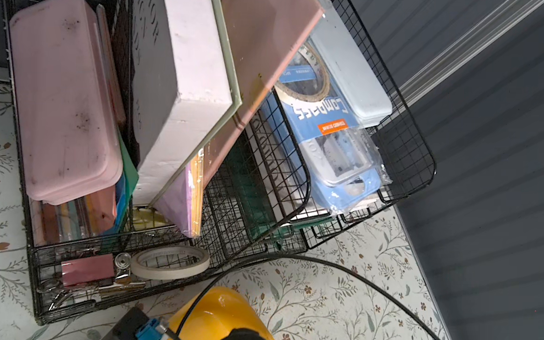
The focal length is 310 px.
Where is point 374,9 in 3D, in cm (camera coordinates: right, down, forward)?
(17.8, -26.1, 59.3)

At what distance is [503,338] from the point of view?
0.64 m

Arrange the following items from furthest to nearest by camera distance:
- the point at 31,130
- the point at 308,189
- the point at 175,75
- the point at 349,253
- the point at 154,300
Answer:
the point at 349,253
the point at 154,300
the point at 31,130
the point at 308,189
the point at 175,75

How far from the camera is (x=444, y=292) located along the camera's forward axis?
72.7cm

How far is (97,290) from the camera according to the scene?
1.077 feet

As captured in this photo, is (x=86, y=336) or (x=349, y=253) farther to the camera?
(x=349, y=253)

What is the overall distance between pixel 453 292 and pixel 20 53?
2.806 feet

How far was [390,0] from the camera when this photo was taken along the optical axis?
23.06 inches

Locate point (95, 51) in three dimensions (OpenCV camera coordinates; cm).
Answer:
(-17.9, -11.1, 31.9)

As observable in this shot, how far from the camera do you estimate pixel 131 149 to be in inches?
11.95

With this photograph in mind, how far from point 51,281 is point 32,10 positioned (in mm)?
265

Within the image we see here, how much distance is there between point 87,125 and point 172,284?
0.21 m

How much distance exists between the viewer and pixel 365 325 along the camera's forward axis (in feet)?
1.79

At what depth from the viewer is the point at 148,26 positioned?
0.808 ft

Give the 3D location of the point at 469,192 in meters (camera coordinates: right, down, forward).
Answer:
(0.419, 0.048, 0.696)

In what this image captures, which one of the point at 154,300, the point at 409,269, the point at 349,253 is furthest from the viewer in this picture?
the point at 409,269

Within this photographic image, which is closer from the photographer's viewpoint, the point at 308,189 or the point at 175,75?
the point at 175,75

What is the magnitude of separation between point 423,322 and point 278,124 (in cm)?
56.5

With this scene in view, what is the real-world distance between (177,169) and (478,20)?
27.40 inches

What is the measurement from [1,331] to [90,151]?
19.5 cm

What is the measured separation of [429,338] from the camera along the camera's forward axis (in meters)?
0.62

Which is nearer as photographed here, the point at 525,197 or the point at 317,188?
the point at 317,188

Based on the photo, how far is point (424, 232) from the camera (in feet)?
2.51
